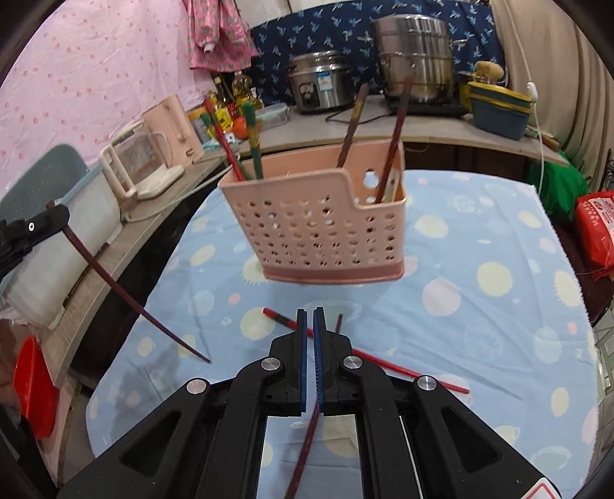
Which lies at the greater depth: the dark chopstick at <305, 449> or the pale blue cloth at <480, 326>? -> the pale blue cloth
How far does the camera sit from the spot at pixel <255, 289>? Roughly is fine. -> 31 centimetres
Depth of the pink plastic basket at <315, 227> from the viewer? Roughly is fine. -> 23 centimetres
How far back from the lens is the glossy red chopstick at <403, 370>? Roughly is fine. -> 19 centimetres
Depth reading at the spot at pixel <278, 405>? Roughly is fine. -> 6 centimetres
